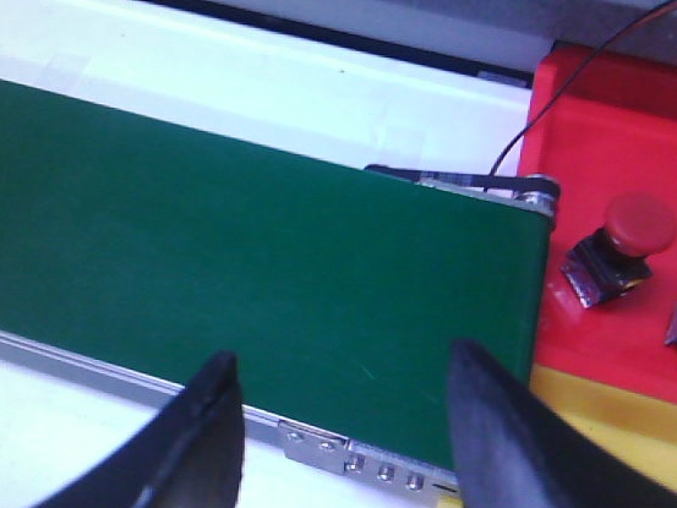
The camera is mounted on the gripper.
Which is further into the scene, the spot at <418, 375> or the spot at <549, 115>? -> The spot at <549, 115> sits farther back.
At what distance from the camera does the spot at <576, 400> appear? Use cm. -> It's 35.0 cm away.
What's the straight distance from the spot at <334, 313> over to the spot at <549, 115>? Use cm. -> It's about 23.6 cm.
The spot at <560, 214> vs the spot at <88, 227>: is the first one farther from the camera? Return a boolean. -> True
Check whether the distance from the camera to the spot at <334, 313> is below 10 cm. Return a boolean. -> False
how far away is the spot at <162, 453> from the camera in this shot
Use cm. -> About 7.8 cm from the camera.
